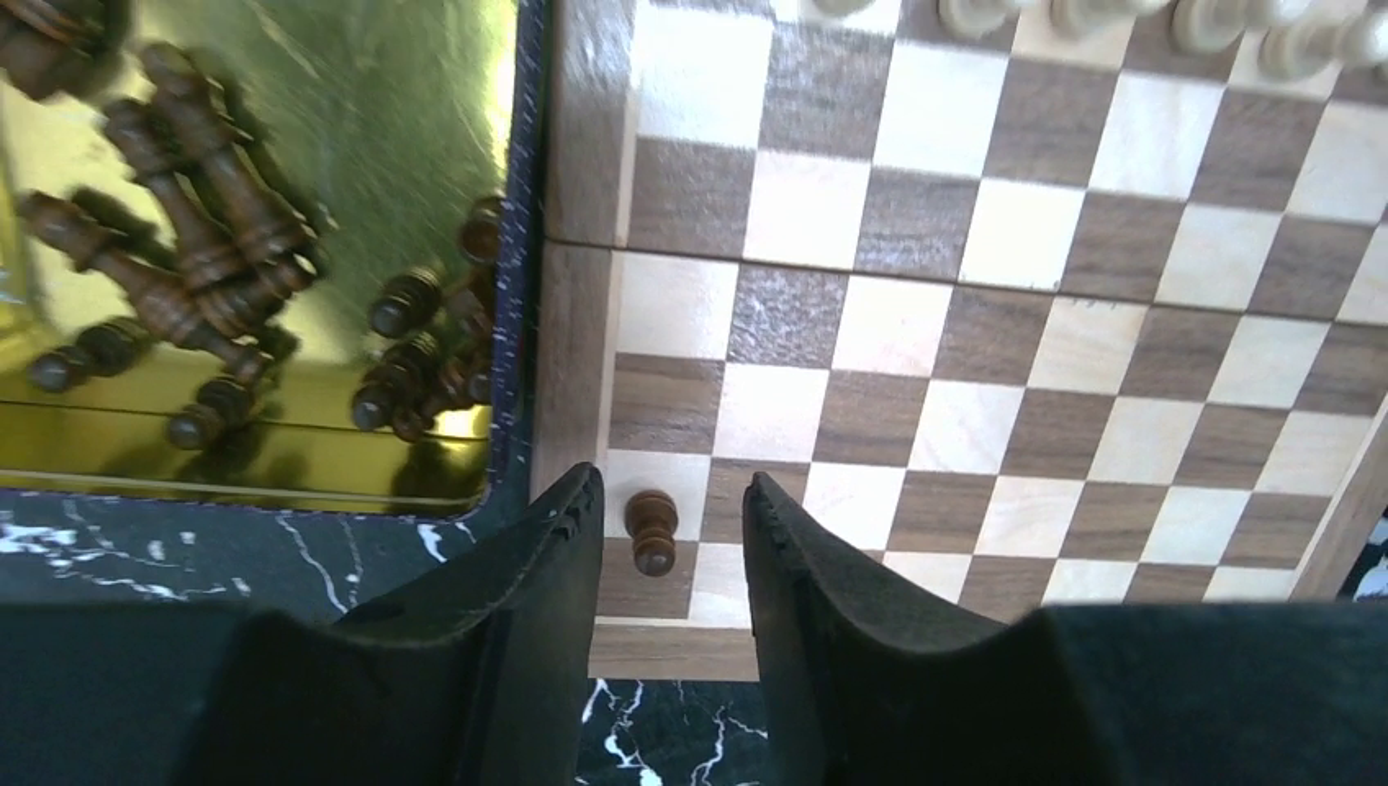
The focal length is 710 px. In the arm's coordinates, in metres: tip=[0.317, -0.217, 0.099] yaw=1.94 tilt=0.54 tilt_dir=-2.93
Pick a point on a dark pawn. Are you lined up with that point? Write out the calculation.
Dark pawn: pixel (411, 293)
Going straight down, the gripper lands at: (654, 397)
Error right in the picture ≈ -0.065 m
Error up in the picture ≈ 0.029 m
Picture right, in the arm's axes = (cos(yaw), sin(yaw)) = (cos(1.94), sin(1.94)) = (-0.361, 0.933)
Picture up, in the arm's axes = (-sin(yaw), cos(yaw)) = (-0.933, -0.361)
Move = error right · picture right + error up · picture up = -0.065 · (-0.361, 0.933) + 0.029 · (-0.933, -0.361) = (-0.004, -0.071) m
Goal = tip + move = (0.317, -0.217) + (-0.004, -0.071) = (0.313, -0.288) m
Length of the move = √((-0.004)² + (-0.071)²) = 0.071 m
Lined up (within 0.02 m)? 0.071 ≥ 0.02, so no
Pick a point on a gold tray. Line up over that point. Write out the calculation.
Gold tray: pixel (369, 82)
Going straight down, the gripper lands at: (654, 397)
Error right in the picture ≈ -0.072 m
Error up in the picture ≈ 0.083 m
Picture right, in the arm's axes = (cos(yaw), sin(yaw)) = (cos(1.94), sin(1.94)) = (-0.361, 0.933)
Picture up, in the arm's axes = (-sin(yaw), cos(yaw)) = (-0.933, -0.361)
Move = error right · picture right + error up · picture up = -0.072 · (-0.361, 0.933) + 0.083 · (-0.933, -0.361) = (-0.051, -0.097) m
Goal = tip + move = (0.317, -0.217) + (-0.051, -0.097) = (0.266, -0.314) m
Length of the move = √((-0.051)² + (-0.097)²) = 0.110 m
Lined up before the move (within 0.02 m)? 0.110 ≥ 0.02, so no
